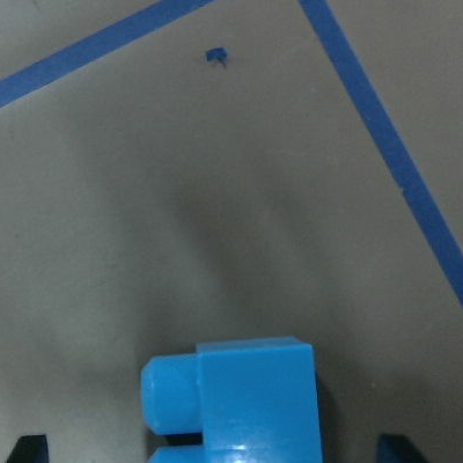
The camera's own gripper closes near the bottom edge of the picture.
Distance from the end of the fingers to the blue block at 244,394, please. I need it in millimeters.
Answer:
18
